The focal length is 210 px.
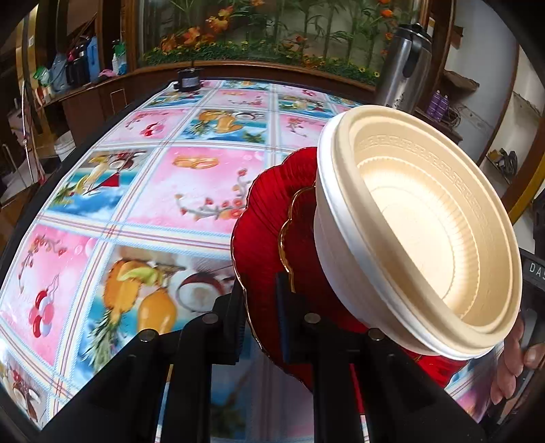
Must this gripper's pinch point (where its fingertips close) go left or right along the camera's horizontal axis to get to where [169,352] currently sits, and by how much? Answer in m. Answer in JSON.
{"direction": "left", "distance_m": 0.033}

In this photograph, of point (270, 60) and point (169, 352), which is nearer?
point (169, 352)

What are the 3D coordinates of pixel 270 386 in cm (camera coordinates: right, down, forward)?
(0.5, 9.8, 9.9)

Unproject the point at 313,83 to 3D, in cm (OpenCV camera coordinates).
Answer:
(30.3, -82.7, 101.3)

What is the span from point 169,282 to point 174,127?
0.254m

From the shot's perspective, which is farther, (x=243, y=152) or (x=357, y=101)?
(x=357, y=101)

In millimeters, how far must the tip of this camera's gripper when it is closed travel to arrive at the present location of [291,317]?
59

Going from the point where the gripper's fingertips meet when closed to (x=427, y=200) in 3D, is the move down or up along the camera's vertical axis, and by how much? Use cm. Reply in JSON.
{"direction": "up", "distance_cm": 5.2}

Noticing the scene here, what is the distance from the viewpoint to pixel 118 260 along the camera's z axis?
0.139 m

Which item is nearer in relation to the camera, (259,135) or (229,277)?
(229,277)

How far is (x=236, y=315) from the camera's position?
7.8cm

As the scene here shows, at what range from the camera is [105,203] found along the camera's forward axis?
17.4 centimetres

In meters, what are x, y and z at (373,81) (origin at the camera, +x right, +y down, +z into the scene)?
(0.735, -0.935, 1.007)

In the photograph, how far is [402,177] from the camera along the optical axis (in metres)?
0.122

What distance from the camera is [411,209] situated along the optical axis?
0.122 meters

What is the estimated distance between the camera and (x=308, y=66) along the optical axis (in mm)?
979

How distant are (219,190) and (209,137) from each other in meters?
0.113

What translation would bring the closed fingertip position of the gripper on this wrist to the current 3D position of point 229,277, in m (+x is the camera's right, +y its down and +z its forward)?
(-0.023, 0.004, 0.014)

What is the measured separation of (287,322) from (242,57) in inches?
53.64

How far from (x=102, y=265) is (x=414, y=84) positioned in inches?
26.25

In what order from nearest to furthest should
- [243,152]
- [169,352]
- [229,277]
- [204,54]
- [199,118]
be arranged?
[169,352] → [229,277] → [243,152] → [199,118] → [204,54]

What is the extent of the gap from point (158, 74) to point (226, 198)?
130.7cm

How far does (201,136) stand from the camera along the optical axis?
26.7 centimetres

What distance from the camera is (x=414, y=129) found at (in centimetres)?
10.8

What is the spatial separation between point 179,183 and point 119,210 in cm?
6.8

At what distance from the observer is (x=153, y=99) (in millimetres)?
386

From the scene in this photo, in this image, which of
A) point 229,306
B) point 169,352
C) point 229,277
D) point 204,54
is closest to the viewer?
point 169,352
